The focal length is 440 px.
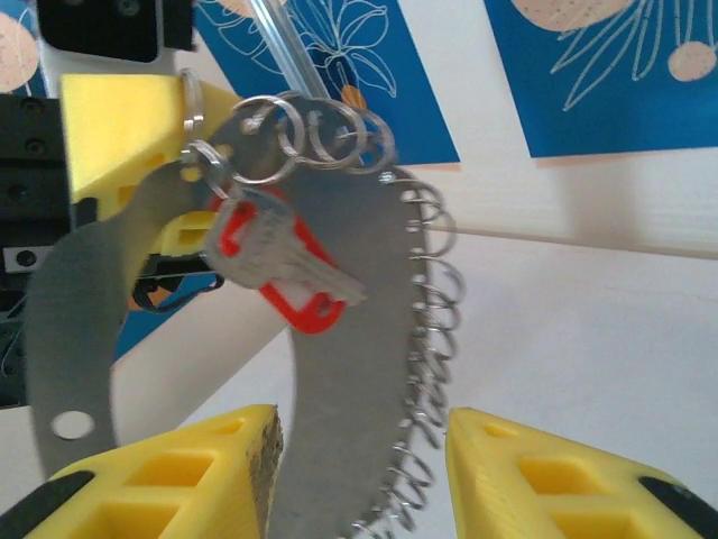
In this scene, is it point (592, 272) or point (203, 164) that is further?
point (592, 272)

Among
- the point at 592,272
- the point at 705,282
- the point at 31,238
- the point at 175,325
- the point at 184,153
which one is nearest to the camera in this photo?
the point at 184,153

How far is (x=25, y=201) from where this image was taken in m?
0.155

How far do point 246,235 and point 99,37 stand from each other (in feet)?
0.387

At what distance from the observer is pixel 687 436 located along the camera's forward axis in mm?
359

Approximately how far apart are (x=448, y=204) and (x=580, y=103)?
12.12 inches

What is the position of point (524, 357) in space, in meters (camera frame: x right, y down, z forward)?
(0.190, 0.100, 0.499)

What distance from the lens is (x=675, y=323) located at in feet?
1.454

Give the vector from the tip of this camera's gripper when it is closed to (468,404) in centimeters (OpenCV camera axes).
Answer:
(12.1, 11.5, 39.0)

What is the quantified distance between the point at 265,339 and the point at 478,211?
0.459 m

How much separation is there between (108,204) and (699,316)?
524 mm

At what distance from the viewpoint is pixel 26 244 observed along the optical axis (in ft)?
0.520

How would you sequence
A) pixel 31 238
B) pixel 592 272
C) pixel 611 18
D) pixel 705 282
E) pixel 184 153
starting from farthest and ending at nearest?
pixel 592 272 > pixel 705 282 > pixel 611 18 > pixel 31 238 > pixel 184 153

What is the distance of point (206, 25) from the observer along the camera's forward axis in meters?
0.711

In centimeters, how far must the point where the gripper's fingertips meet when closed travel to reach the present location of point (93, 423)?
6.9

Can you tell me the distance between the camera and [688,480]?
1.100 ft

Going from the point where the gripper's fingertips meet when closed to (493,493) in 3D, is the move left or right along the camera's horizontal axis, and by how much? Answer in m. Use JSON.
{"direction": "right", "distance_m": 0.019}

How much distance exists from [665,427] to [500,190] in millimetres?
395

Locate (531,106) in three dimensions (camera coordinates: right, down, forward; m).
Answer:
(0.215, -0.202, 0.541)

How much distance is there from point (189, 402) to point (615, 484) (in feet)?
2.684

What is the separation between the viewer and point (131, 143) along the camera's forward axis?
109 mm

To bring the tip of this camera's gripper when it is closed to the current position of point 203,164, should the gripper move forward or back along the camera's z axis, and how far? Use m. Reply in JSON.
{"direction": "forward", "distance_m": 0.018}

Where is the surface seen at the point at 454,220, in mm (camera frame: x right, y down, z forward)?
(176, -88, 792)

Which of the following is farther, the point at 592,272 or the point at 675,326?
the point at 592,272

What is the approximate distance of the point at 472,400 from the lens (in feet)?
1.595

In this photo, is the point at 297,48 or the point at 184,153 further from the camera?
the point at 297,48

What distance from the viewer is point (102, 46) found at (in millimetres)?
167
